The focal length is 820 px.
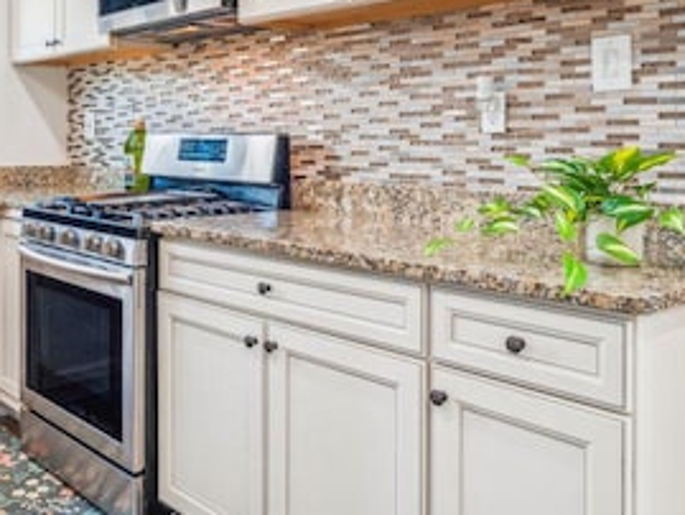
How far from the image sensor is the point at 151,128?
11.2 ft

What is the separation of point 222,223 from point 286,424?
0.62 metres

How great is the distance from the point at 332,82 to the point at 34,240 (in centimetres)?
119

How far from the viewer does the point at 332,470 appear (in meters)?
1.98

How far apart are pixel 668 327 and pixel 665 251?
47cm

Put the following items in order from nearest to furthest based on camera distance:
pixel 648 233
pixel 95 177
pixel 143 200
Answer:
pixel 648 233
pixel 143 200
pixel 95 177

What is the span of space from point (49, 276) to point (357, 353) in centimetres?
135

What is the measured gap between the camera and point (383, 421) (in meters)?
1.86

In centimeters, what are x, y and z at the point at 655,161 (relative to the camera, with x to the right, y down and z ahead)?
(58, -19, 170)

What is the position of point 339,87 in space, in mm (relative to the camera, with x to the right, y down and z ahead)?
(-16, -557, 2682)

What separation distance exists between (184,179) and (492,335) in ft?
5.60

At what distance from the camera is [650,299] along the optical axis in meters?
1.46

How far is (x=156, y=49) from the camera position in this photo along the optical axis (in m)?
3.23

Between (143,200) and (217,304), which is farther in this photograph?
(143,200)

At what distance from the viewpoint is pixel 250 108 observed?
2.98 m

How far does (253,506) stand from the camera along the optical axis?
217cm

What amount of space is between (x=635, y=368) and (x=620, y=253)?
245 millimetres

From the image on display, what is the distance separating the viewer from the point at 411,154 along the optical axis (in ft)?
8.26

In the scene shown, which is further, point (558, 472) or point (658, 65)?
point (658, 65)

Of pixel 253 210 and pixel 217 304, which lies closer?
pixel 217 304

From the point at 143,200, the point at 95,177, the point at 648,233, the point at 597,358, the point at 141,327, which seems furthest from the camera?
the point at 95,177

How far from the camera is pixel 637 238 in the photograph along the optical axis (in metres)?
1.97

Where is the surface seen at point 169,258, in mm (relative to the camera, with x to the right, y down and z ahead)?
(-508, 4, 2351)
